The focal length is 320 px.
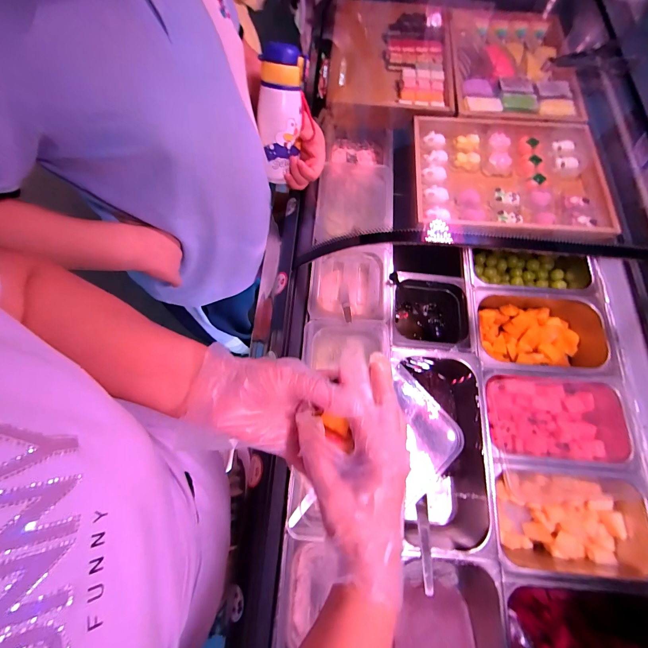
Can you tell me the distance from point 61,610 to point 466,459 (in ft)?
1.945

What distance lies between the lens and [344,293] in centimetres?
67.4

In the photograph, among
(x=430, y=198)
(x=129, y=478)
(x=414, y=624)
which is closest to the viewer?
(x=129, y=478)

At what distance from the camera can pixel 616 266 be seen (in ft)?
2.079

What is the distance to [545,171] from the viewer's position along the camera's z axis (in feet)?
2.344

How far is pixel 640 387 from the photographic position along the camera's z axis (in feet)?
1.885

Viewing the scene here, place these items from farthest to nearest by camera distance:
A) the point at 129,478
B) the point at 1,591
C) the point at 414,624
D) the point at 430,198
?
the point at 430,198, the point at 414,624, the point at 129,478, the point at 1,591

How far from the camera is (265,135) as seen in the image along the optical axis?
0.582m

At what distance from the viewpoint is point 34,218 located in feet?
1.310

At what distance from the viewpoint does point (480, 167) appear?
73.2 centimetres

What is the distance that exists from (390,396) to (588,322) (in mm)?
614

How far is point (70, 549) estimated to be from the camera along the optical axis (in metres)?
0.182

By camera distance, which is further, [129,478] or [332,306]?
[332,306]

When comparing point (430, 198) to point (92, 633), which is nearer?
point (92, 633)

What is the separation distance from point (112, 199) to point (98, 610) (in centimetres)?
48.7

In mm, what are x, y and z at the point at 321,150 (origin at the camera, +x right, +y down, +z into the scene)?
(-4, -337, 612)

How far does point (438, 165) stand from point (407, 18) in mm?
506

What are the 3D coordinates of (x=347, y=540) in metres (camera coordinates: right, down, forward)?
(0.017, 0.157, 0.229)

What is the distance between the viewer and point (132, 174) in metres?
0.426

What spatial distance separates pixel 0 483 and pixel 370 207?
0.697m

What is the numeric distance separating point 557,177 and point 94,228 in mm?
904

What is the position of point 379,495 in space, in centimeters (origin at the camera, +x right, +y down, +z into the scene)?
(4.2, 12.8, 23.7)

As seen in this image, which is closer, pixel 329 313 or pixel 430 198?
pixel 329 313
